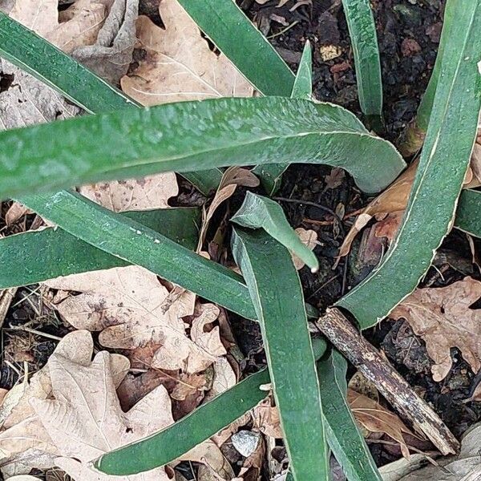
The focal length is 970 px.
The camera is separated from the young emerging leaf at pixel (191, 427) by 18.3 inches.
The real-world distance between the wooden stick at pixel (386, 379) and the green leaf at pixel (143, 248) is approximately 6.1 inches.
The wooden stick at pixel (386, 379) has a width of 0.5 inches.
End to end, the young emerging leaf at pixel (191, 427) spans about 4.7 inches.
